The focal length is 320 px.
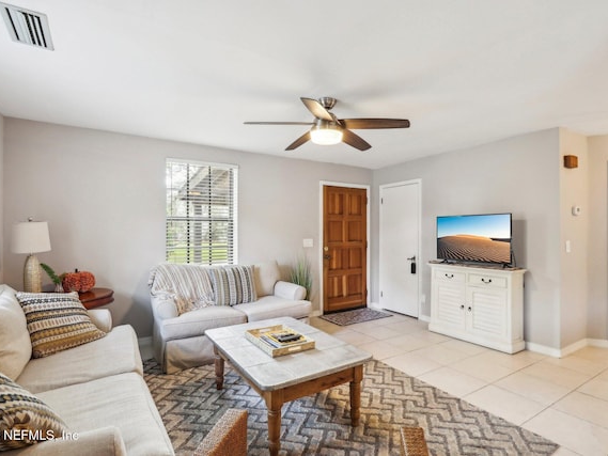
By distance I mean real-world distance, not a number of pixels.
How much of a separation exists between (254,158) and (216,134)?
93 centimetres

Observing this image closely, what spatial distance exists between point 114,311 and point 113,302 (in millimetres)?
100

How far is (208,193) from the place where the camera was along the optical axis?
13.8 ft

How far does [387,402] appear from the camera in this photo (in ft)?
8.12

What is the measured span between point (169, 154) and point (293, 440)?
10.9ft

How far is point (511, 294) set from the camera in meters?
3.43

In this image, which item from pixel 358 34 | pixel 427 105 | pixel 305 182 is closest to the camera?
pixel 358 34

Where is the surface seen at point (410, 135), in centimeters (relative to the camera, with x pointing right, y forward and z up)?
(121, 364, 105)

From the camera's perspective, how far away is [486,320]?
363 centimetres

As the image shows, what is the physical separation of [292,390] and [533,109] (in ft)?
10.1

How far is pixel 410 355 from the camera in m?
3.42

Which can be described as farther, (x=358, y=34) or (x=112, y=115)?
(x=112, y=115)

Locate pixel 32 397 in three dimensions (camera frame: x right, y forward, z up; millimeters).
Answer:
(-909, 1068, -569)

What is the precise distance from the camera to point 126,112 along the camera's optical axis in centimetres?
298

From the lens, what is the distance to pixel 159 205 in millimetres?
3833

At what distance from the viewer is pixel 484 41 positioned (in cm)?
183

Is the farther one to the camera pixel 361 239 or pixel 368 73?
pixel 361 239

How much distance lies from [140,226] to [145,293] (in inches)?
30.5

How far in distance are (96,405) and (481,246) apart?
12.6 ft

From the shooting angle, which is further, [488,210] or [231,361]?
[488,210]

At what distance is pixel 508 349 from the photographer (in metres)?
3.44

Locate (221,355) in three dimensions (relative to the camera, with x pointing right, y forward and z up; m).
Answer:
(-0.64, 2.47, -0.98)

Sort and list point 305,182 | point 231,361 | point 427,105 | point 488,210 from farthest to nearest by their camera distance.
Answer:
1. point 305,182
2. point 488,210
3. point 427,105
4. point 231,361
